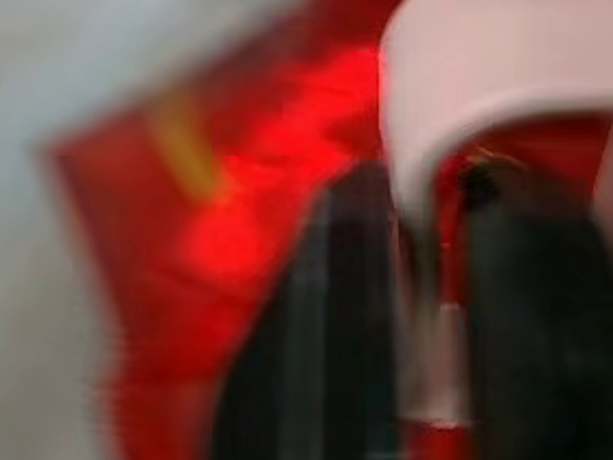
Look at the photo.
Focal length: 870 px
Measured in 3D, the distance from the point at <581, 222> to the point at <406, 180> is 1.6cm.
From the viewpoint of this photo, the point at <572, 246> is 7.2cm away.
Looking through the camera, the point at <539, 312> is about 6.9cm away.
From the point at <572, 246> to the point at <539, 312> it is 0.7cm.
